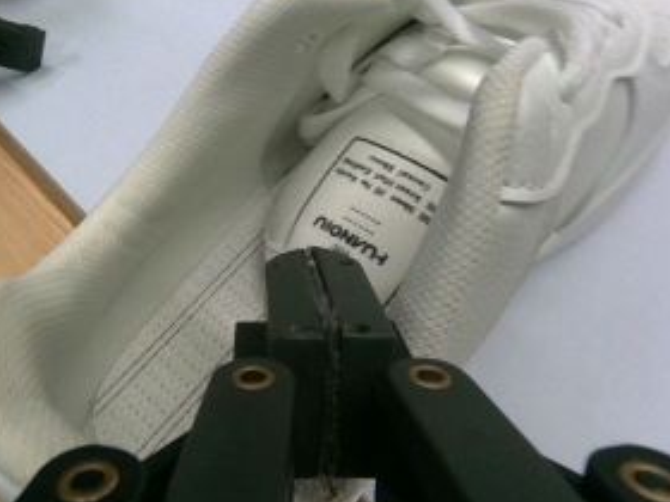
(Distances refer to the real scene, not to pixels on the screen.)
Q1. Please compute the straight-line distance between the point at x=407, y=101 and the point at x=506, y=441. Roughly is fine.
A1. About 12cm.

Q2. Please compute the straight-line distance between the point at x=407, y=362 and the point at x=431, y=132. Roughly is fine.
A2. About 10cm.

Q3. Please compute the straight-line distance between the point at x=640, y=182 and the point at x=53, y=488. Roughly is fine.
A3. About 22cm.

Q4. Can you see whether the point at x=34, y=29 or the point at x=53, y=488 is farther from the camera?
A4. Looks like the point at x=34, y=29.

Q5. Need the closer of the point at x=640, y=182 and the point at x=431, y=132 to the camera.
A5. The point at x=431, y=132 is nearer the lens.

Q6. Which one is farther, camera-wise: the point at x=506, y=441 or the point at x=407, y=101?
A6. Probably the point at x=407, y=101.

